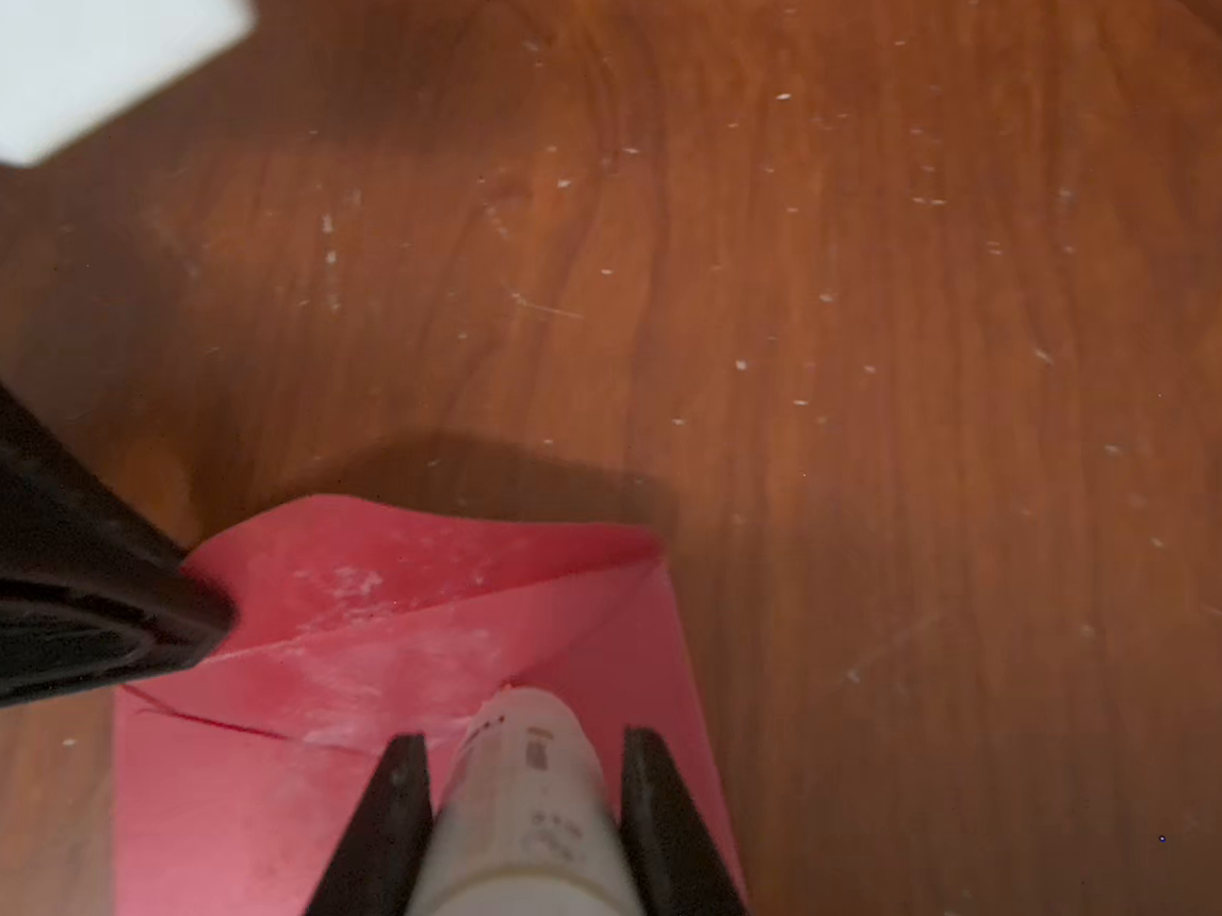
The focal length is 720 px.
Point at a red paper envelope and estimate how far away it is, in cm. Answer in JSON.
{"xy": [402, 610], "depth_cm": 13.7}
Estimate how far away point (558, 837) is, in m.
0.066
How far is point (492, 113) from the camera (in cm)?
17.5
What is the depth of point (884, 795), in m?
0.128
